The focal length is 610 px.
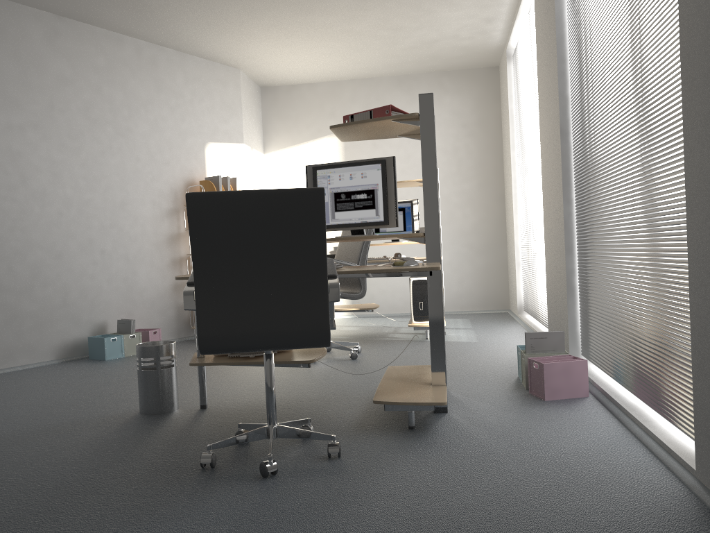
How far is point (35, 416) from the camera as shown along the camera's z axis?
3374 mm

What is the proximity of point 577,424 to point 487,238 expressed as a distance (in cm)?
497

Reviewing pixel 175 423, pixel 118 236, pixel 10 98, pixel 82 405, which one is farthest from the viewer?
pixel 118 236

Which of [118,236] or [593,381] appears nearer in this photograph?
[593,381]

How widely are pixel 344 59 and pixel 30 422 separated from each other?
5103 millimetres

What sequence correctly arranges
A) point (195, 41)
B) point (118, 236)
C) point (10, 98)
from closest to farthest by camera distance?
point (10, 98) → point (118, 236) → point (195, 41)

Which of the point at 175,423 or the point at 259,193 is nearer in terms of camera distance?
the point at 259,193

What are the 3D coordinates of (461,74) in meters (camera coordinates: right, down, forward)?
(1.30, -2.35, 7.53)

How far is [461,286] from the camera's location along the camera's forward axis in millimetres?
7598

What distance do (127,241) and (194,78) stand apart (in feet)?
6.42

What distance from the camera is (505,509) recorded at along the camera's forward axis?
1877 mm

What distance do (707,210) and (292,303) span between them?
1381mm

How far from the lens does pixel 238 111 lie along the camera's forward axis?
23.2 feet

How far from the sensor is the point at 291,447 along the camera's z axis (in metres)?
2.59

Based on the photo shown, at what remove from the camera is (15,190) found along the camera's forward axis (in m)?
4.99

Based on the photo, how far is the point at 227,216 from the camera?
2168mm

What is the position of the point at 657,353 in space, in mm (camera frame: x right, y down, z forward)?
(1229, 353, 2497)

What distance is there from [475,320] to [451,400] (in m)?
3.67

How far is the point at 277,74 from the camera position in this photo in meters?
7.37

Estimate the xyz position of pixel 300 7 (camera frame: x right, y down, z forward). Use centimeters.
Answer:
(-48, -228, 543)

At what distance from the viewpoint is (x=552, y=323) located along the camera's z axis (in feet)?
14.8

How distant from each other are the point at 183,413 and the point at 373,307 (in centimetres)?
291

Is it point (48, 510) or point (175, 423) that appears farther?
point (175, 423)
